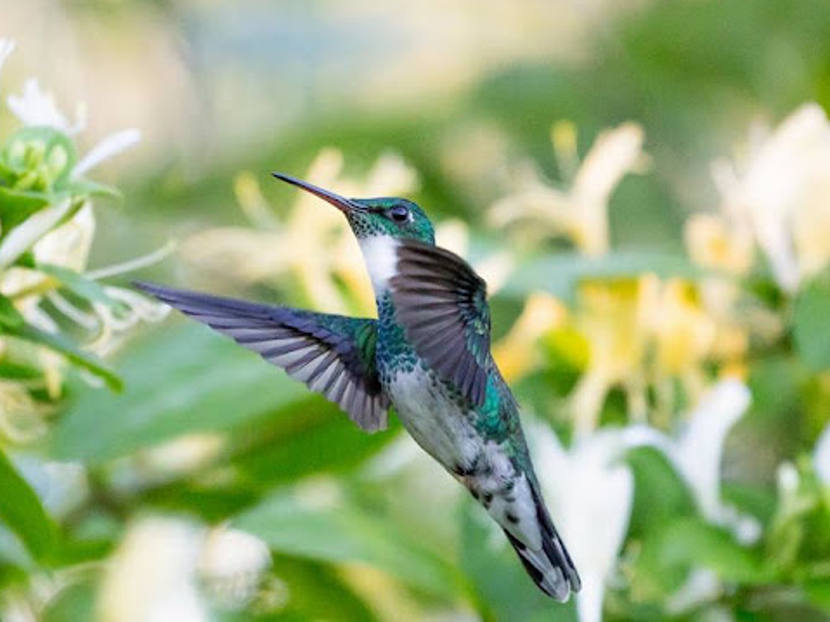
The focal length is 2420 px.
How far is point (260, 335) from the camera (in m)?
0.457
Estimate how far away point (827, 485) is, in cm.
53.9
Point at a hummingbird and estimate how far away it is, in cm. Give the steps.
Position in the image: (411, 368)
Endpoints: (276, 174), (577, 589)
Apparent span = sqrt((577 - 276)^2 + (589 - 174)^2) = 513 px
Real span ≈ 9.8 cm
Depth = focal length * real span / apparent span = 2420 * 9.8 / 513 = 46.2 cm
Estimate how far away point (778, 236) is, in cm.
61.3
